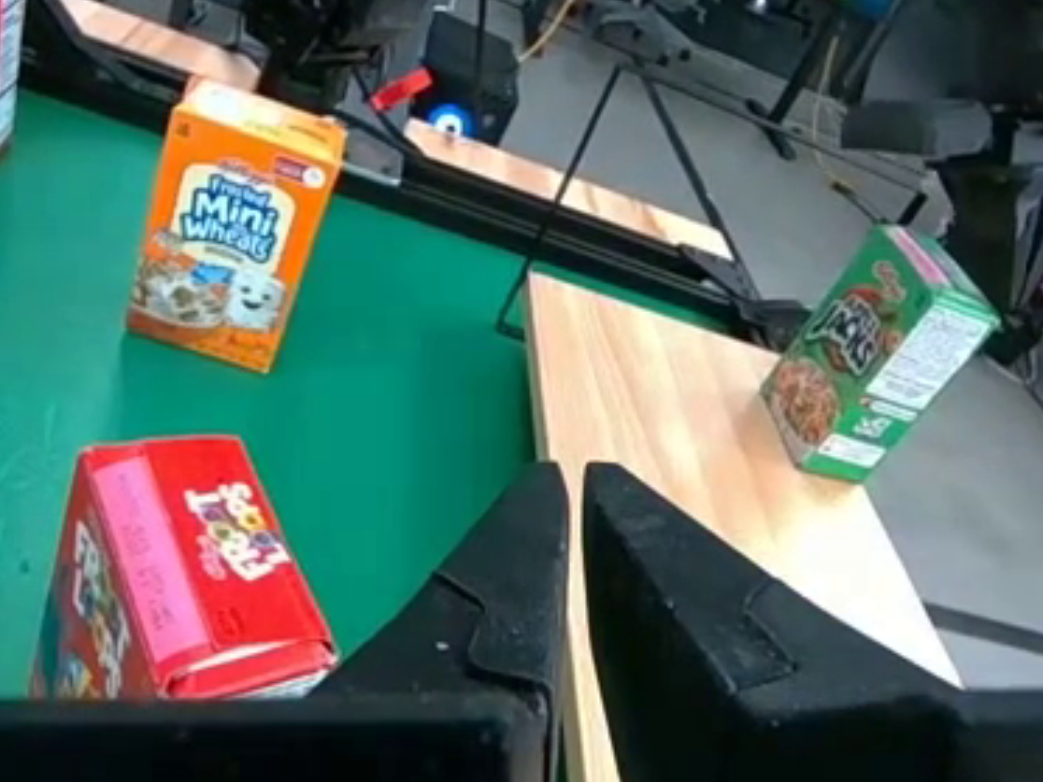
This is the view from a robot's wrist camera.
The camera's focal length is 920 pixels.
If the wooden board at (643, 385) were picked up and set down at the green cereal box at (898, 323), it would have traveled across the image to the right.
Horizontally in the image, the red box at (183, 618) is, relative to the wooden board at (643, 385), to the left.
With the green cereal box at (898, 323) as reference, camera depth of the red box at (183, 618): closer.
depth from camera, the wooden board at (643, 385) vs the red box at (183, 618): farther
Vertical direction in the photo, the red box at (183, 618) to the wooden board at (643, 385): up.
